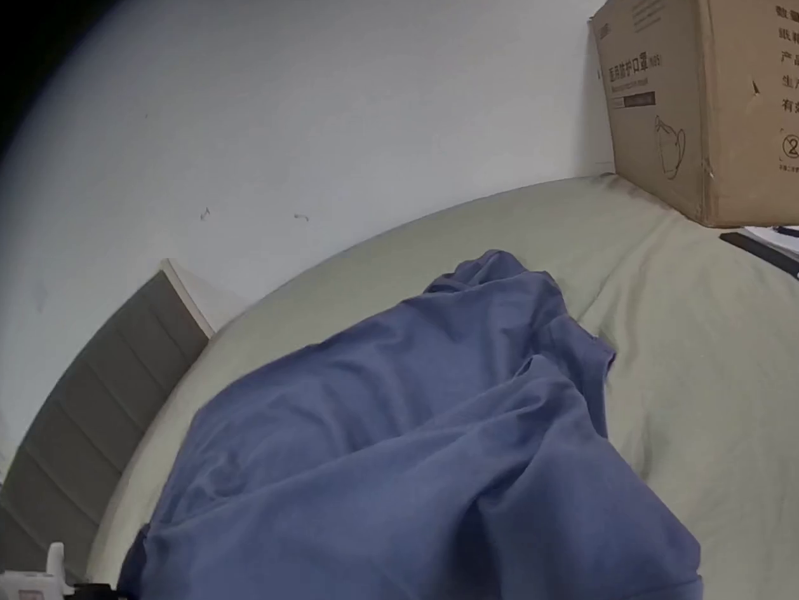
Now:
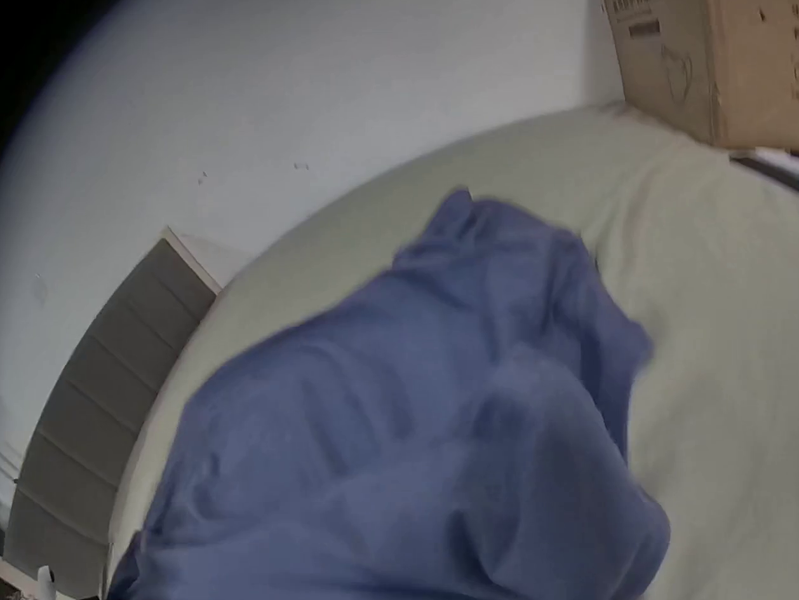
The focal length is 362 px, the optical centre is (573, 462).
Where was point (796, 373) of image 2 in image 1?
[795, 462]
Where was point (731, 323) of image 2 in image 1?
[733, 414]
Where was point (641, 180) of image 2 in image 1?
[638, 259]
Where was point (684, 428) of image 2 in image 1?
[694, 523]
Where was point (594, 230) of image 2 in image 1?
[598, 312]
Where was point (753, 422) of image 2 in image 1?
[758, 514]
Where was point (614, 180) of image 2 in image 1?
[612, 259]
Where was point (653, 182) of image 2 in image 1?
[650, 262]
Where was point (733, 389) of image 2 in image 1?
[739, 482]
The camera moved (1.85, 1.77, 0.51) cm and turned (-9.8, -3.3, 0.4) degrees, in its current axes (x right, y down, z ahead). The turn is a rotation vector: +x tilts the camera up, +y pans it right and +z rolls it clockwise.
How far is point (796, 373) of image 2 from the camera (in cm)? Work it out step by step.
Same point in image 1: (795, 462)
Lens distortion: too large to triangulate
Depth by eye ≈ 17.6 cm
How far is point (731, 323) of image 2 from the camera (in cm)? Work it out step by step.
Same point in image 1: (733, 414)
Lens distortion: too large to triangulate
Depth by eye ≈ 20.0 cm
